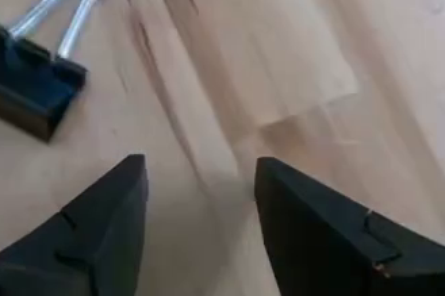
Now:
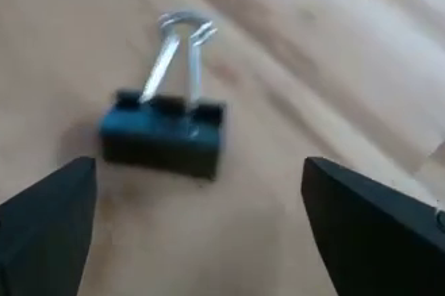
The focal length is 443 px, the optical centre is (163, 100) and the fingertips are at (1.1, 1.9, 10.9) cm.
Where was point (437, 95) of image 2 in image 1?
[299, 75]
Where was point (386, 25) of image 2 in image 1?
out of view
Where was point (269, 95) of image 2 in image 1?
[132, 18]
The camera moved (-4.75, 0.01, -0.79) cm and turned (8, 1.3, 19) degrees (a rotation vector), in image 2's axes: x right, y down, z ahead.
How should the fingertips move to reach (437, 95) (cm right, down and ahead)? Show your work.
Match in image 1: (299, 75)
Lens distortion: small
With the camera's turn undone = (299, 75) rotated by (-8, -1.3, -19) degrees = (282, 95)
Disparity in x = 282 - 437 = -155 px
Pixels from centre = 282 - 163 = 119 px
Depth = (focal length · move right - pixels from centre · move ahead) / disparity = (443 · (-4.75) - 119 · (-0.79)) / (-155) = (-2104.25 - (-94.01)) / (-155) = -2010.24 / (-155) = 13.0 cm
Right of the camera = (x - centre x) · depth / focal length = (437 - 163) · 13.0 / 443 = 8.0 cm
Down from the camera = (y - centre y) · depth / focal length = (95 - 100) · 13.0 / 443 = -0.1 cm
From the fingertips = (right, down, depth) - fingertips = (8.0, -0.1, 13.0) - (1.1, 1.9, 10.9) = (6.9, -2.0, 2.1) cm
Is that point where the fingertips would close? no
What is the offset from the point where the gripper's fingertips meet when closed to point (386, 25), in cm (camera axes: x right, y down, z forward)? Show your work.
Match in image 1: out of view, so can't triangulate
Depth ≈ 14.2 cm
Right of the camera = (x - centre x) · depth / focal length = (386 - 163) · 14.2 / 443 = 7.1 cm
Down from the camera = (y - centre y) · depth / focal length = (25 - 100) · 14.2 / 443 = -2.4 cm
From the fingertips = (right, down, depth) - fingertips = (7.1, -2.4, 14.2) - (1.1, 1.9, 10.9) = (6.0, -4.3, 3.3) cm
Is that point where the fingertips would close? no
